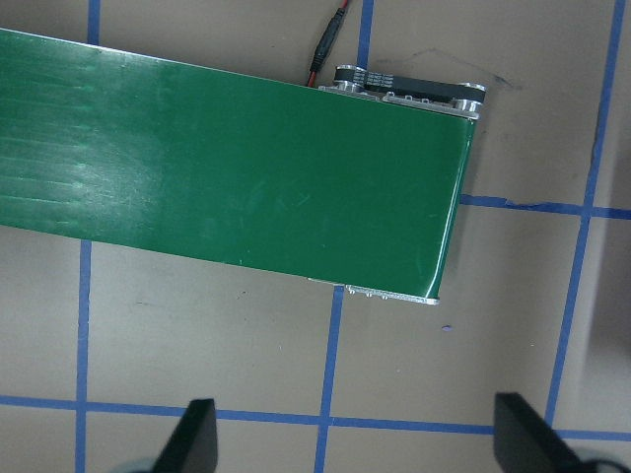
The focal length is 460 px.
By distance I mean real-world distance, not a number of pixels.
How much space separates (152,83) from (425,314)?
0.330 meters

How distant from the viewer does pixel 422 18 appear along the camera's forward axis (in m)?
0.421

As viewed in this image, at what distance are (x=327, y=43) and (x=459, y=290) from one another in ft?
0.892

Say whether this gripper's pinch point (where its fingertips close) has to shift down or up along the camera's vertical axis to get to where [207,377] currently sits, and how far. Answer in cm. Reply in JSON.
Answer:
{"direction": "down", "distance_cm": 8.7}

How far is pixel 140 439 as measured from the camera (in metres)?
0.469

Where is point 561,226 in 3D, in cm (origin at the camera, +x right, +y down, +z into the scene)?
(24.2, -0.7, 45.9)

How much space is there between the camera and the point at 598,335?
18.85 inches

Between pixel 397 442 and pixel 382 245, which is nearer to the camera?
pixel 382 245

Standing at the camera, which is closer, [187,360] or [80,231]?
[80,231]

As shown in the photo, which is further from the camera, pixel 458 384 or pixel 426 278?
pixel 458 384

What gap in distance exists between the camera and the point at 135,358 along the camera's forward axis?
0.456m

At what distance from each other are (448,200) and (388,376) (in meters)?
0.204

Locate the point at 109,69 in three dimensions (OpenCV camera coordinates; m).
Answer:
(-0.162, -0.126, 0.348)

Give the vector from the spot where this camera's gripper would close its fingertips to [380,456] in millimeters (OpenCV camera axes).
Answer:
(52, 179, 326)

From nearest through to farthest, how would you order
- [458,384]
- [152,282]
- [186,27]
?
1. [186,27]
2. [152,282]
3. [458,384]

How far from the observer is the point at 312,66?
0.418 meters

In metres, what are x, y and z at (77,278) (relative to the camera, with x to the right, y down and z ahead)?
(-0.237, 0.044, 0.441)

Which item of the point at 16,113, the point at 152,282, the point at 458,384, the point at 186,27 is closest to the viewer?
the point at 16,113

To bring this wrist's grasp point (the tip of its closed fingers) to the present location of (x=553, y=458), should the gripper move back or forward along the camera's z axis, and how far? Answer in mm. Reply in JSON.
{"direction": "back", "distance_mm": 50}

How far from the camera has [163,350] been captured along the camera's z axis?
45.6 cm

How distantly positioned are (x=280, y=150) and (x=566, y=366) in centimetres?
37.8

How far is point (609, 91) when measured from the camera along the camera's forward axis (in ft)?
1.449

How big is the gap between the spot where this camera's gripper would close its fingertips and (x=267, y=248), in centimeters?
22.5

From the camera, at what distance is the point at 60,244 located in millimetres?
435

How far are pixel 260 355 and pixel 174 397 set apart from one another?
99mm

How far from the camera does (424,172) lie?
373mm

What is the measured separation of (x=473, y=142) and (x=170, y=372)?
0.379 m
